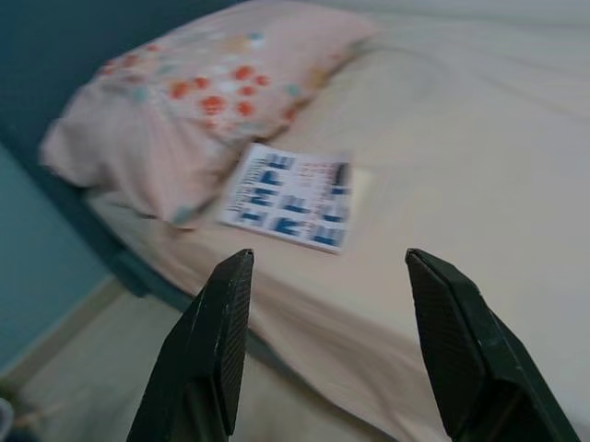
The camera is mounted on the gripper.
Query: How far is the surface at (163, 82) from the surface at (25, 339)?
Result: The distance is about 0.697m.
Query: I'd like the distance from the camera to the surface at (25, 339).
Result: Looks like 0.849m.
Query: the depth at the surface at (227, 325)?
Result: I'd estimate 0.078m.
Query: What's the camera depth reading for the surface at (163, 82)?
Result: It's about 0.567m away.
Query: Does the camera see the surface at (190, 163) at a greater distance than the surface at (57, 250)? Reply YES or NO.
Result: NO.
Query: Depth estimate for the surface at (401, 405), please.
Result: 0.423m.
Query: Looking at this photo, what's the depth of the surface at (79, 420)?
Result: The depth is 0.805m.
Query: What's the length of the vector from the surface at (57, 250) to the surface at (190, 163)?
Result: It comes to 0.525m.
